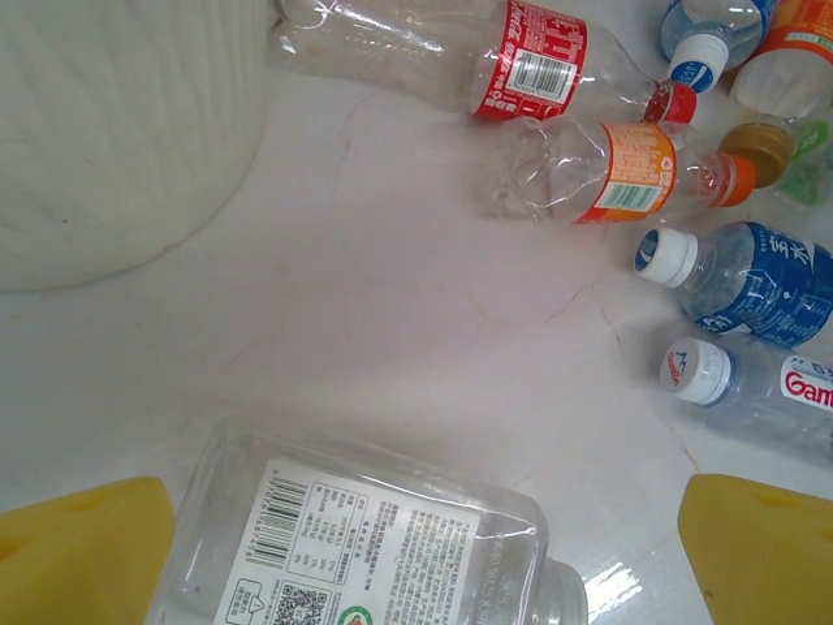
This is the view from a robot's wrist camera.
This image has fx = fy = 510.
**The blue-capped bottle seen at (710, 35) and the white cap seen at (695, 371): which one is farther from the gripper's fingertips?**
blue-capped bottle

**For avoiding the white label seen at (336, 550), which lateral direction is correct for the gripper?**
right

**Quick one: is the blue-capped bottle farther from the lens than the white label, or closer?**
farther

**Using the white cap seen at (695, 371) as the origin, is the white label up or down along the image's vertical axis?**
down

